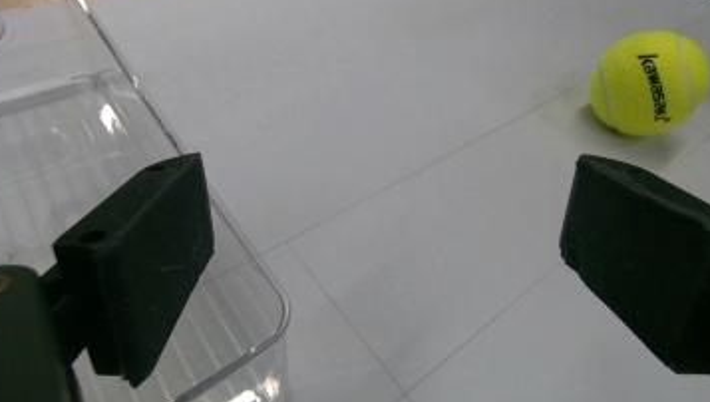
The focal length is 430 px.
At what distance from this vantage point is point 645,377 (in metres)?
0.188

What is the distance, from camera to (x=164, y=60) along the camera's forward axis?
306mm

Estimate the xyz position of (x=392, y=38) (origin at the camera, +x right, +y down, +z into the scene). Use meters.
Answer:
(0.031, -0.132, 0.355)

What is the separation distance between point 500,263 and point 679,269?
0.155 m

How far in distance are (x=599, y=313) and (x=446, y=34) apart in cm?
25.8

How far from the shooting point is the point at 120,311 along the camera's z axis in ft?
0.221

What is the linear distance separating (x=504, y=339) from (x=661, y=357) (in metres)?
0.127

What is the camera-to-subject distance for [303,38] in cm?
34.1

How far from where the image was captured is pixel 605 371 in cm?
18.8

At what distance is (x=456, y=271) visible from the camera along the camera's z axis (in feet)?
0.702

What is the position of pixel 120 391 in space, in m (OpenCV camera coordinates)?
(-0.089, 0.072, 0.161)

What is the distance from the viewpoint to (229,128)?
264 mm

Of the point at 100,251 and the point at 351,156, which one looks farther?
the point at 351,156

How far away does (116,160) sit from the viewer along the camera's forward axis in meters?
0.242

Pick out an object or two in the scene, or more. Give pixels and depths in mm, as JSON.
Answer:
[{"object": "ball", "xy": [651, 80], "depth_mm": 261}, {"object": "tray", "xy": [60, 176], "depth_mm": 232}]

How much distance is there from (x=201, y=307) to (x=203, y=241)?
0.335 ft

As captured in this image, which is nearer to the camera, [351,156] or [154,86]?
[351,156]

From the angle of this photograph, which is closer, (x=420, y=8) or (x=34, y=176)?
(x=34, y=176)
